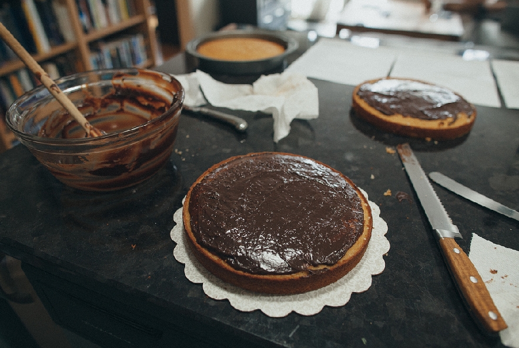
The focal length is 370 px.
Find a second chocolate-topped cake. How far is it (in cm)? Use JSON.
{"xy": [276, 223], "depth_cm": 45.2}
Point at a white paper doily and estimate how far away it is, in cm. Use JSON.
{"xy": [287, 301], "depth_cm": 41.0}
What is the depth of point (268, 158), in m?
0.556
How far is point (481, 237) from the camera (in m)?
0.478
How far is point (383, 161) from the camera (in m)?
0.620
